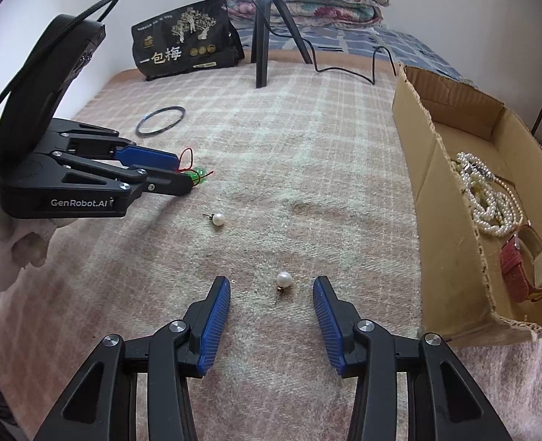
- depth to the surface at x=179, y=204 (m): 0.17
- closest between the surface at x=428, y=84 and the surface at x=192, y=393: surface at x=192, y=393
- distance from camera to the surface at x=266, y=161 (m): 0.19
- straight-line distance the surface at x=266, y=161 to the surface at x=428, y=214 (m): 0.13
- depth of the surface at x=287, y=59 (m): 0.36
